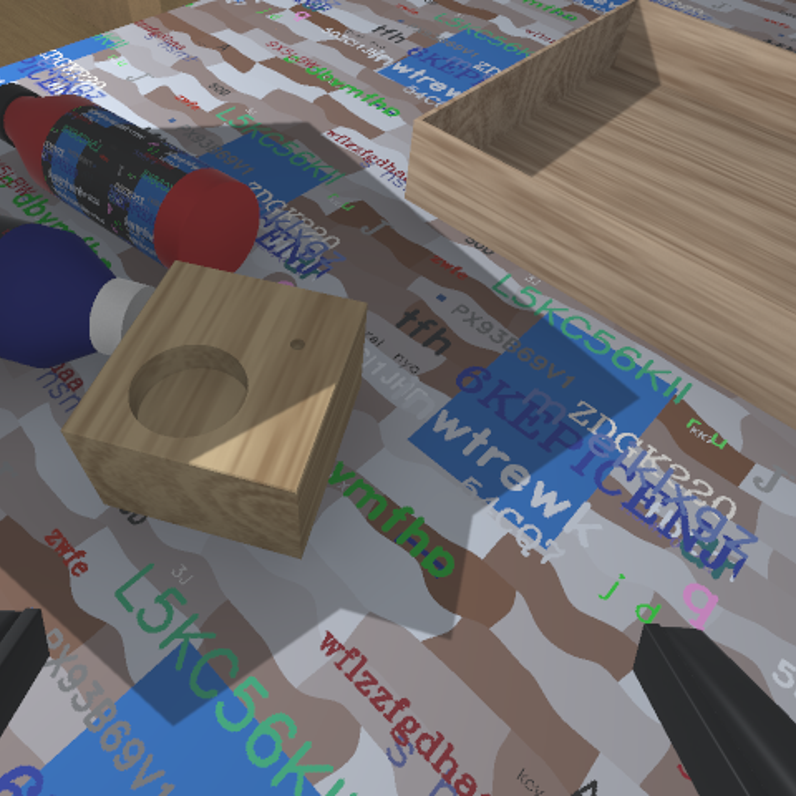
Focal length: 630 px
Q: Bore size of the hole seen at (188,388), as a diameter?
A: approximately 4 cm
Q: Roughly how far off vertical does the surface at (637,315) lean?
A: approximately 0 deg
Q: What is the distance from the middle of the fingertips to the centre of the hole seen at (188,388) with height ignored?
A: approximately 11 cm
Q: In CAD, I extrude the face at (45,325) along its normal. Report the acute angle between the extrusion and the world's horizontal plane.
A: approximately 21 deg
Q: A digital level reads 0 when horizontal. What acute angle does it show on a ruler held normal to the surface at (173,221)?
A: approximately 40 deg
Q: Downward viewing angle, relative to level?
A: approximately 53 deg
